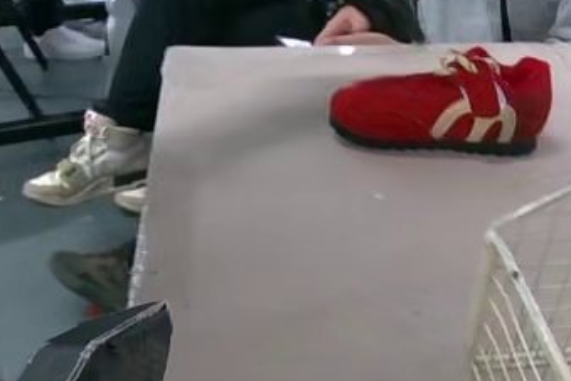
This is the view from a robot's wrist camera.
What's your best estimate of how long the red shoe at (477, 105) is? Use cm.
Approximately 15.6 centimeters.

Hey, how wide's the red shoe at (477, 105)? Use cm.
I'd put it at 6.5 centimeters.

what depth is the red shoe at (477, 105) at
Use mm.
I'd say 470 millimeters.

